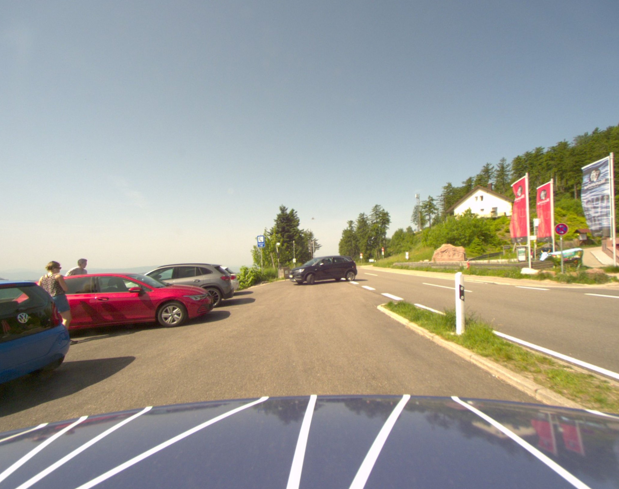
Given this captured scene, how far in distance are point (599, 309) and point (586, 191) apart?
11.2m

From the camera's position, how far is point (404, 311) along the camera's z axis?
7.05m

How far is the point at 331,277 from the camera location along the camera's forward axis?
15710 mm

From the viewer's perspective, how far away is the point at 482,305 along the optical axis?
8.55 m

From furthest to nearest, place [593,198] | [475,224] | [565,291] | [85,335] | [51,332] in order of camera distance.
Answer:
[475,224] → [593,198] → [565,291] → [85,335] → [51,332]

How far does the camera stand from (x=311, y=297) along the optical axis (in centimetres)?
1141

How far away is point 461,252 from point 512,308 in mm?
27853

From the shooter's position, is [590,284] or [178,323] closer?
[178,323]

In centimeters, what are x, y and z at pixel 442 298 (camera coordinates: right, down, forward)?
(493, 201, 999)

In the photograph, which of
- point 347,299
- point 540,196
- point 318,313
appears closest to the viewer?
point 318,313

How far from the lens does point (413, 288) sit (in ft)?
44.6

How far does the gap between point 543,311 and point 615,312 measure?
1844 millimetres

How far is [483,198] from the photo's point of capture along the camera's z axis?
187 ft

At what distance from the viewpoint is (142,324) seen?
6.41 meters

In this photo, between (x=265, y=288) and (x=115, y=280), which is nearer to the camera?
(x=115, y=280)

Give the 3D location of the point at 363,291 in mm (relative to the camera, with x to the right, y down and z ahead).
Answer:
(2442, 2160, 12279)

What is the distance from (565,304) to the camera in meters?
8.40

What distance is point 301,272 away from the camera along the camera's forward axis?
15292 millimetres

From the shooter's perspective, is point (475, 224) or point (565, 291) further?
point (475, 224)

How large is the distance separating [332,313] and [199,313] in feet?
12.2

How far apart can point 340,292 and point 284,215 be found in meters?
38.0

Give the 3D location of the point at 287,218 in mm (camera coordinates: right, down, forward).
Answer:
(-3957, -4627, 50035)

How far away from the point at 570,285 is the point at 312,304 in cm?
1255
